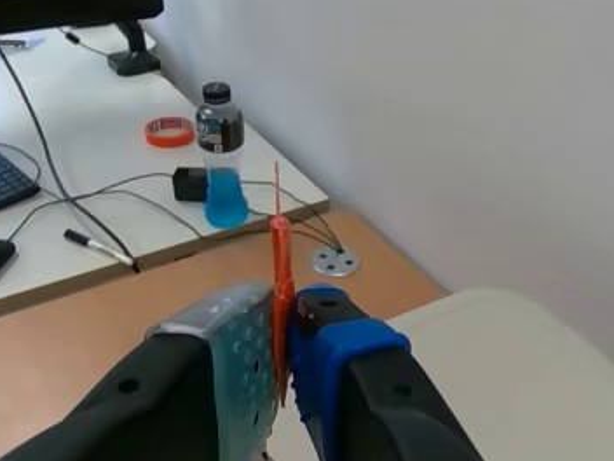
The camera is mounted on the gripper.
Prompt: Work out how far the spot at pixel (51,74) is from the spot at pixel (136,245). (Unit: m) A rough figure will do. Just the number.
Response: 0.7

Prompt: Work out how far the spot at pixel (377,39) is from the camera's viewpoint. (Unit: m) A rough figure will do. Just the number.
Response: 1.0

Prompt: Check whether the distance from the camera to the spot at pixel (281,28) is below 2 m.
Response: yep

